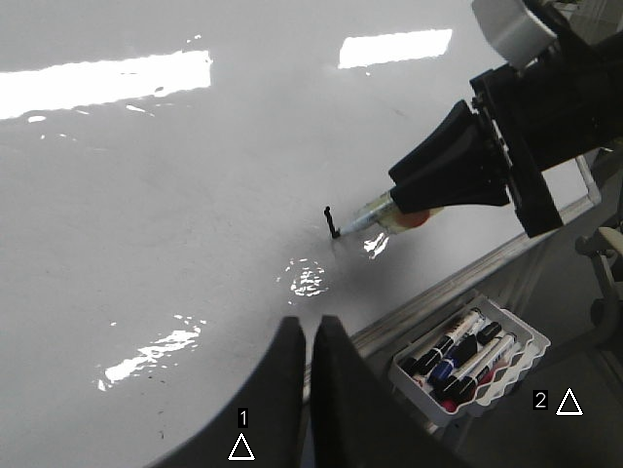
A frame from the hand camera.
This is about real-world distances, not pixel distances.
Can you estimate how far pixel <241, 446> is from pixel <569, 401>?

1.654 m.

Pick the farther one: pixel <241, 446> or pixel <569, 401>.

Pixel <569, 401>.

